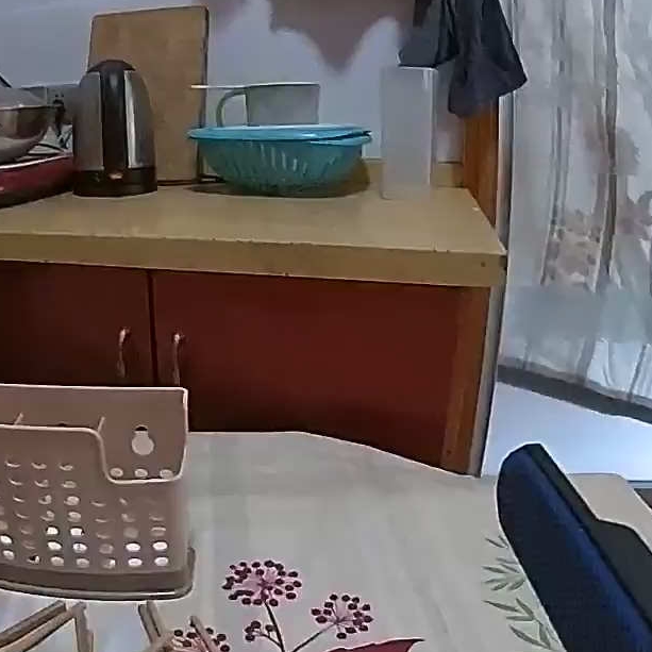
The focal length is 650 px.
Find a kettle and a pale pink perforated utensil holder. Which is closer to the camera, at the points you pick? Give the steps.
Kettle: at (110, 119), depth ≈ 104.0 cm
Pale pink perforated utensil holder: at (74, 470), depth ≈ 40.1 cm
Compare the depths: 40.1 < 104.0
Answer: pale pink perforated utensil holder
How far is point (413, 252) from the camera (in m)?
0.669
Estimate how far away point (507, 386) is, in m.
1.439
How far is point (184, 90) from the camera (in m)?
1.229
